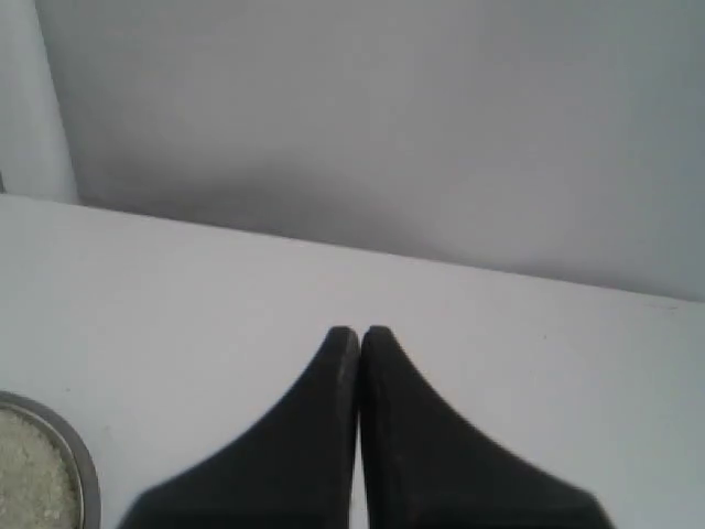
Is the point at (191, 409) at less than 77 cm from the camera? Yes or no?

Yes.

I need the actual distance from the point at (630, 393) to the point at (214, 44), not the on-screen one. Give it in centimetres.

46 cm.

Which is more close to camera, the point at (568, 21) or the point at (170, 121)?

The point at (568, 21).

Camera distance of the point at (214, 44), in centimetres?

52 cm.

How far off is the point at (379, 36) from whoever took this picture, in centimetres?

47 cm.

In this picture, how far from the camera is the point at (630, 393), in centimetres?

40 cm.

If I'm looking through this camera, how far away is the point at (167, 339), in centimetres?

42 cm.

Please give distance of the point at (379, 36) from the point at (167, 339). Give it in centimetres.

31 cm.

